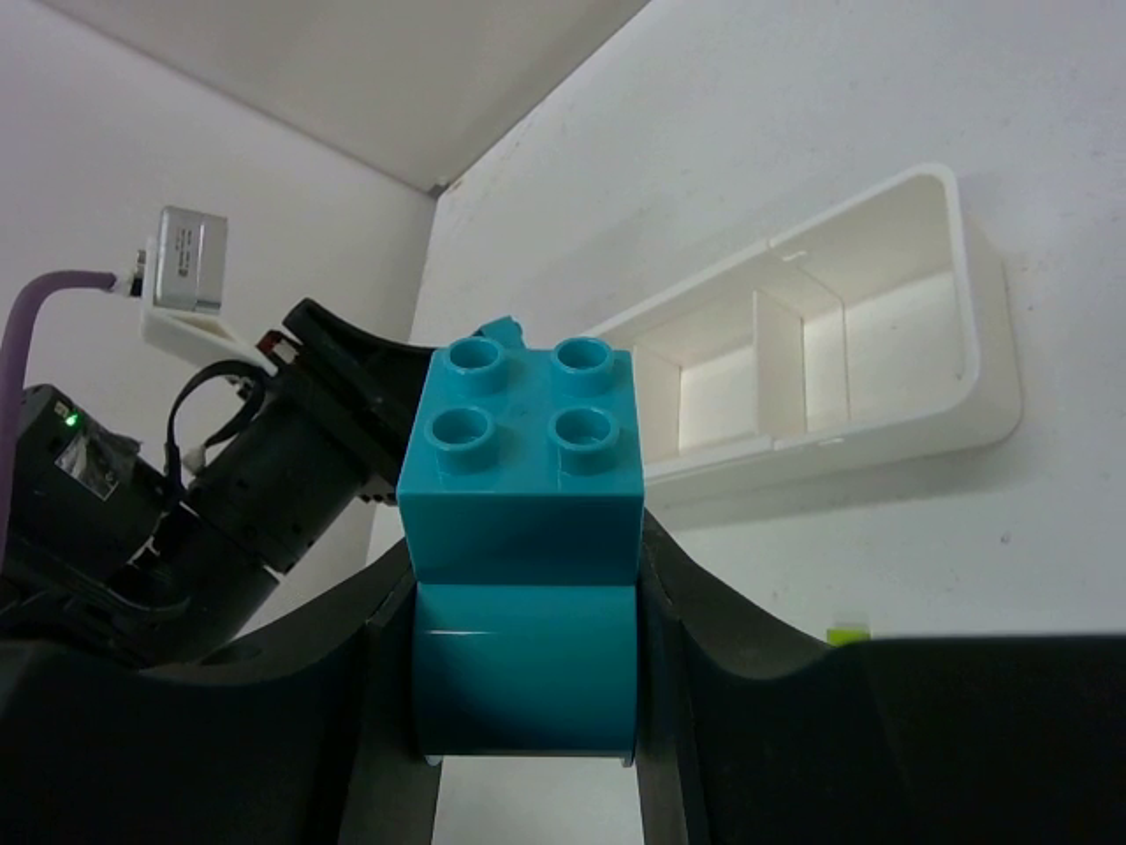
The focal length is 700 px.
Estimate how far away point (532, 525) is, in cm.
9.4
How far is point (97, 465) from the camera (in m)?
0.240
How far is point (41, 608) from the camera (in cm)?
23.1
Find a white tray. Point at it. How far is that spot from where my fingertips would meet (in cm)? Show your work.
Where the fingertips would meet: at (542, 517), depth ≈ 14.9 cm
White tray: at (847, 344), depth ≈ 32.9 cm
Forward = object depth - fingertip depth = 32.9 - 14.9 = 18.0 cm
Right of the fingertips ≈ 13.9 cm
Down from the fingertips ≈ -5.9 cm
Straight-line distance = √(forward² + right² + down²) = √(18.0² + 13.9² + (-5.9)²) = 23.5 cm
